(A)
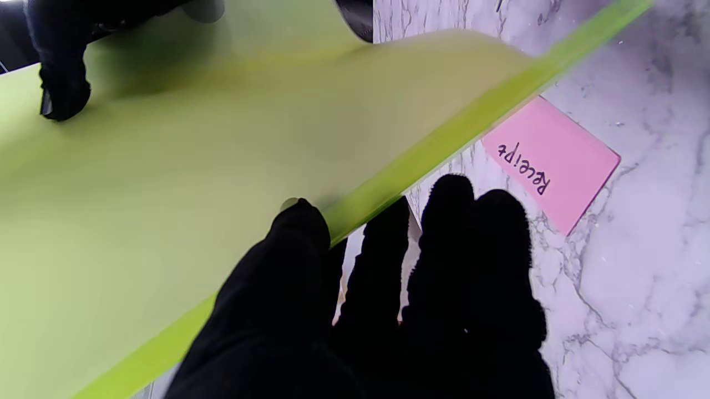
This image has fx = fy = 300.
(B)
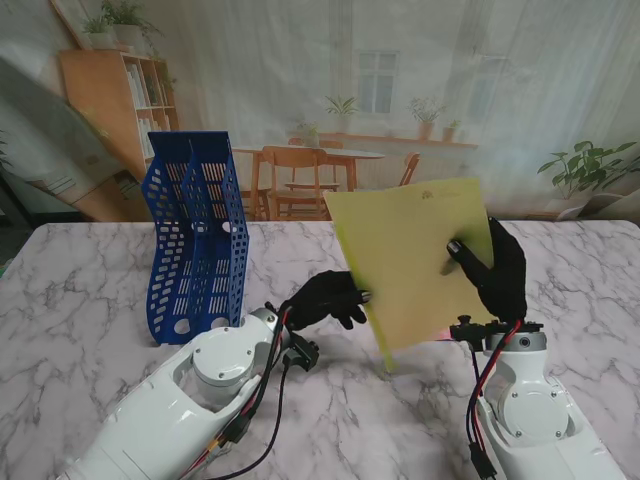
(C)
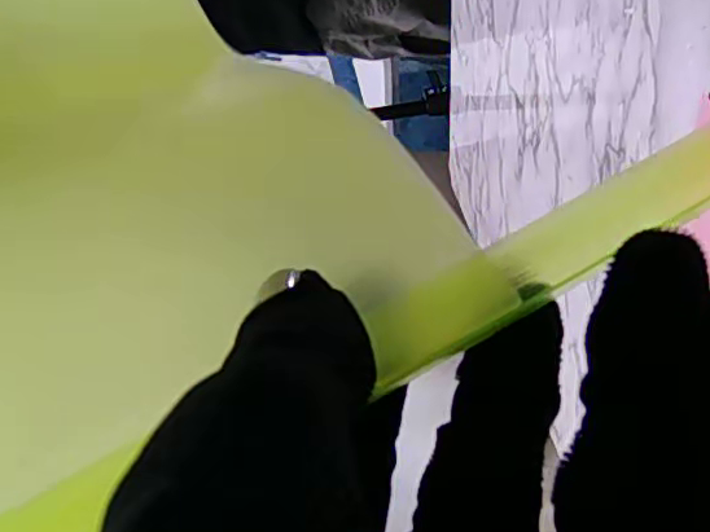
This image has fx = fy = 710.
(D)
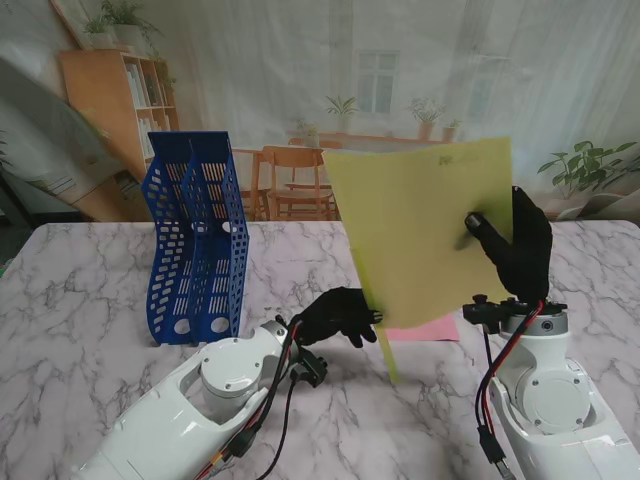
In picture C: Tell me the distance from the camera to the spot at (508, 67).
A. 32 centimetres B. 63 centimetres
B
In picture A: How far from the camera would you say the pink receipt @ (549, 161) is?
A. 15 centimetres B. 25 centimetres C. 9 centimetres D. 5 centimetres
B
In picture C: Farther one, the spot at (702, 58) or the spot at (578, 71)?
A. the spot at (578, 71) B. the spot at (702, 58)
A
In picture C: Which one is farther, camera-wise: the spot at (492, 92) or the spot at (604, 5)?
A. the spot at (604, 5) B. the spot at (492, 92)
B
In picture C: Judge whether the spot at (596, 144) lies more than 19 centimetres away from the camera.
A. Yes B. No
A
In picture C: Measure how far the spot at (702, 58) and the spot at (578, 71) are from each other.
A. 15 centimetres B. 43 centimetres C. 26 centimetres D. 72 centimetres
A
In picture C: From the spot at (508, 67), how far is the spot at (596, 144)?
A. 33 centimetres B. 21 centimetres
B
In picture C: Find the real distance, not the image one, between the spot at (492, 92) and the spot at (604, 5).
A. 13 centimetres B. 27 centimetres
B
